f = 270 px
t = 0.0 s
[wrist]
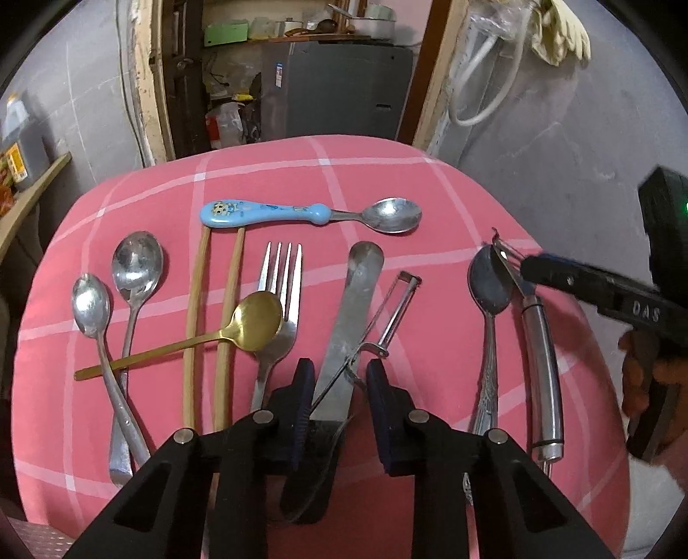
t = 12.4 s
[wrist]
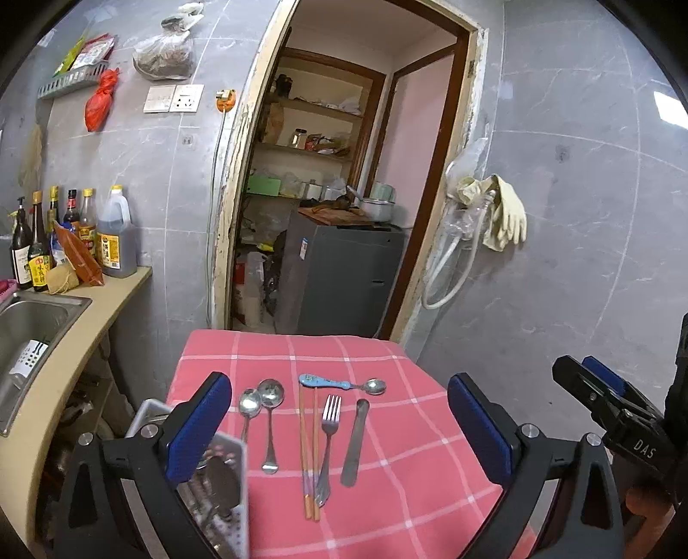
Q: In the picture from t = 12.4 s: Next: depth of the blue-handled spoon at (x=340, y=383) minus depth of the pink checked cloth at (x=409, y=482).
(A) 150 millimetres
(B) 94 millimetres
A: A
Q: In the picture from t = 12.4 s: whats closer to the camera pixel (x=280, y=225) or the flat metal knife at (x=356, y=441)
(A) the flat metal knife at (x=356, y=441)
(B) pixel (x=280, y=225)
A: A
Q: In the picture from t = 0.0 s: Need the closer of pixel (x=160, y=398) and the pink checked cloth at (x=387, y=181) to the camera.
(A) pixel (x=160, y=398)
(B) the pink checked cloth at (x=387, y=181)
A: A
